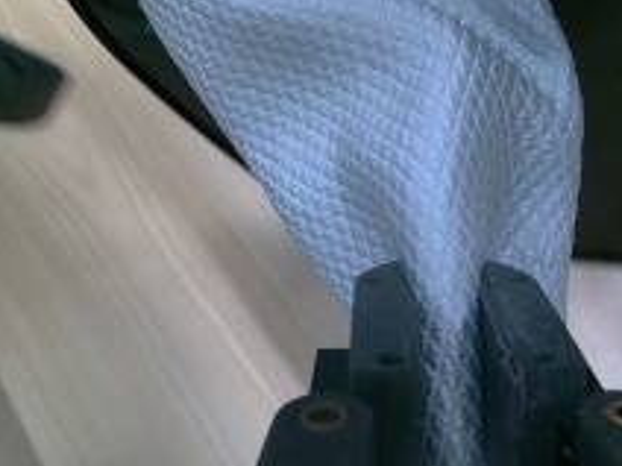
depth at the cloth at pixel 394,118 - 9 cm
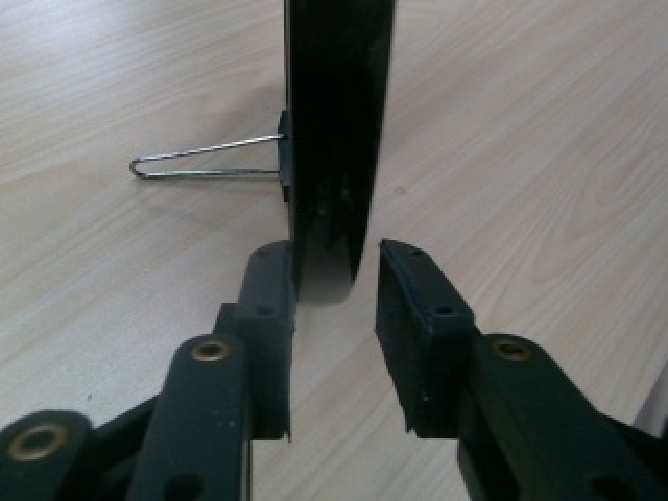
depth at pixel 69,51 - 23 cm
